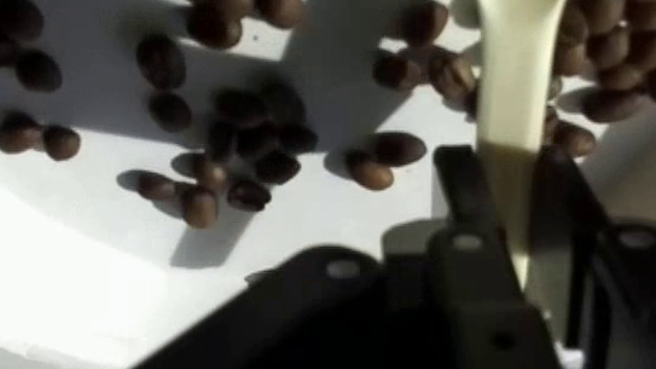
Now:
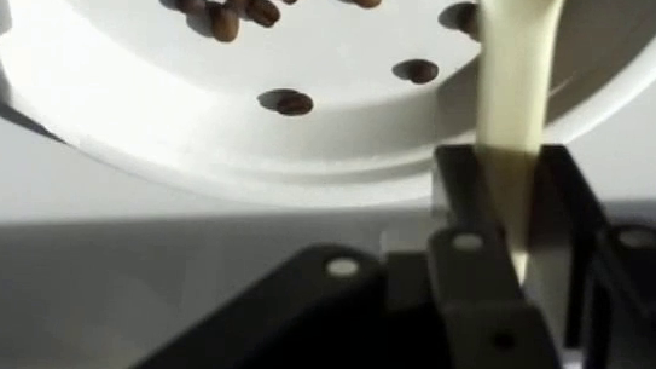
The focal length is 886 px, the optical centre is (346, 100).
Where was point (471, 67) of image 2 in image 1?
hidden
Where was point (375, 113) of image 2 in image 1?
hidden
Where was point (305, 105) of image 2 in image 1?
hidden
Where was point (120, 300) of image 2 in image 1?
out of view
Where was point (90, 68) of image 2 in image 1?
[37, 255]
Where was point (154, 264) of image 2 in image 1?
out of view
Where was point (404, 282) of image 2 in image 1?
on the gripper
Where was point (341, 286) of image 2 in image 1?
on the gripper
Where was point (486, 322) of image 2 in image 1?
on the gripper
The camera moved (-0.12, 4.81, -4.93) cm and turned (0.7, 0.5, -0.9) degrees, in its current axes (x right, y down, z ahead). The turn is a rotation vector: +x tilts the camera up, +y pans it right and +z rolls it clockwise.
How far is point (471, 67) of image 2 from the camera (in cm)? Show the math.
Same point in image 1: hidden, so can't triangulate
Depth ≈ 26.1 cm
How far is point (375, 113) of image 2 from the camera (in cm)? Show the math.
Same point in image 1: hidden, so can't triangulate
Depth ≈ 27.4 cm
